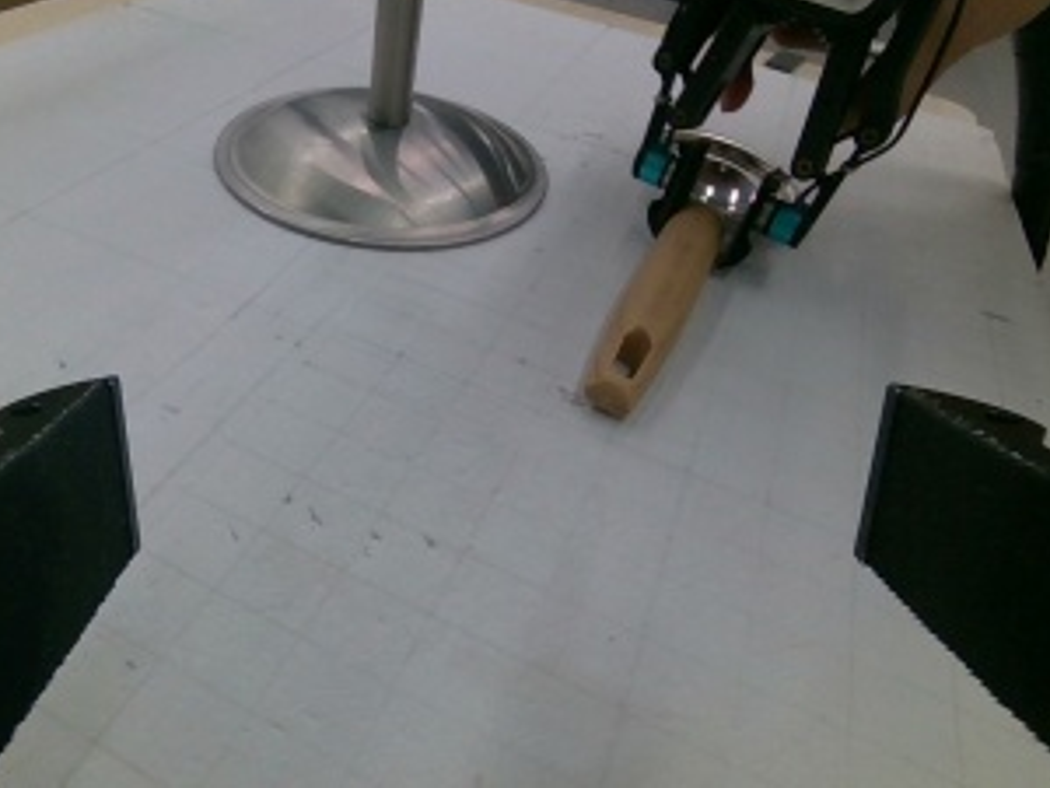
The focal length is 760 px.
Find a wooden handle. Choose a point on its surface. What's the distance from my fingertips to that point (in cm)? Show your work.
Where the fingertips would meet: at (485, 418), depth: about 11.4 cm
Wooden handle: at (659, 295), depth: about 26.7 cm
Ahead = object depth - fingertip depth = 26.7 - 11.4 = 15.3 cm
Right of the fingertips: about 7.4 cm
Down from the fingertips: about -3.3 cm
Distance = sqrt(ahead^2 + right^2 + down^2) = sqrt(15.3^2 + 7.4^2 + (-3.3)^2) = 17.3 cm
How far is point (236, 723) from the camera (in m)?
0.158
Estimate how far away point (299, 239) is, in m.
0.295
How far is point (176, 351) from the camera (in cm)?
24.0
